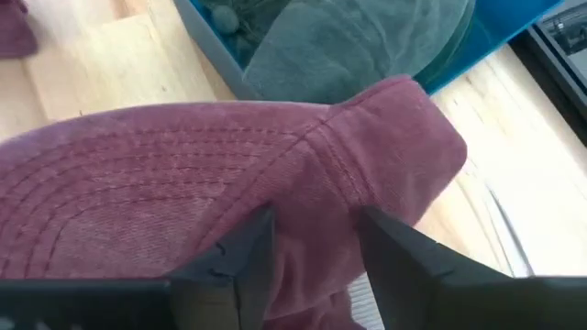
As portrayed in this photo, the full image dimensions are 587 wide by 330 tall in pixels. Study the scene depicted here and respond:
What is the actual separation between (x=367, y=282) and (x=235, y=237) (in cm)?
15.9

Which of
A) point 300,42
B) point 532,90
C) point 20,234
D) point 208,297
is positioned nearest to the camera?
point 208,297

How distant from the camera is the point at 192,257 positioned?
96 mm

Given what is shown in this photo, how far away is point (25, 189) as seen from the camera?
9.3cm

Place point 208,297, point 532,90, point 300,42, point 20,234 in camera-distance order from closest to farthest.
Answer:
point 208,297, point 20,234, point 300,42, point 532,90

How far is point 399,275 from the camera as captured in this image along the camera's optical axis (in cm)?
7.6

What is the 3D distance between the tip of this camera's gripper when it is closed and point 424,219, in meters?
0.15

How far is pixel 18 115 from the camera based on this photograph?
0.673 feet

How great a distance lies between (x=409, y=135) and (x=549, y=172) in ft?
0.78

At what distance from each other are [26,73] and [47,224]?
18.8 cm

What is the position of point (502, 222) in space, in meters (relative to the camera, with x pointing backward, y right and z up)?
(-0.239, 0.171, -0.045)

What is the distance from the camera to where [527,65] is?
0.28 metres

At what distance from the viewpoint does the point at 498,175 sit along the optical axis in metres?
0.25

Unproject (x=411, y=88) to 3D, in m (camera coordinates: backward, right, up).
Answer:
(-0.113, 0.046, 0.030)

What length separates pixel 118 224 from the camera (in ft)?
0.31

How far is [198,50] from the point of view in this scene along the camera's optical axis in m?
0.24

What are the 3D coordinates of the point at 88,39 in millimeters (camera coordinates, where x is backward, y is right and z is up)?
(-228, -157, 98)

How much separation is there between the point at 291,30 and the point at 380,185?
7.7 cm

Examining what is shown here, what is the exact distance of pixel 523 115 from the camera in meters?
0.27

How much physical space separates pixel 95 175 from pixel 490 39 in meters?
0.32

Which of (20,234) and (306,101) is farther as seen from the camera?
(306,101)

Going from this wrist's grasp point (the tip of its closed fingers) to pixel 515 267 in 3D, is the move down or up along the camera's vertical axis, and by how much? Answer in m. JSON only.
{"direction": "down", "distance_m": 0.061}

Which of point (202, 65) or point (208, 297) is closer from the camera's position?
point (208, 297)

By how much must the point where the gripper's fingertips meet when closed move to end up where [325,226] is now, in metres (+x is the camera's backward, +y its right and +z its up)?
(0.006, 0.001, -0.002)

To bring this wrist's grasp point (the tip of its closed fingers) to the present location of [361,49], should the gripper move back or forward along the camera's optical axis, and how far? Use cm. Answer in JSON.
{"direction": "forward", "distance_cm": 2.5}

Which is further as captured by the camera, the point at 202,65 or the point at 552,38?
the point at 552,38

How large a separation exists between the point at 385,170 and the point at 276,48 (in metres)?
0.07
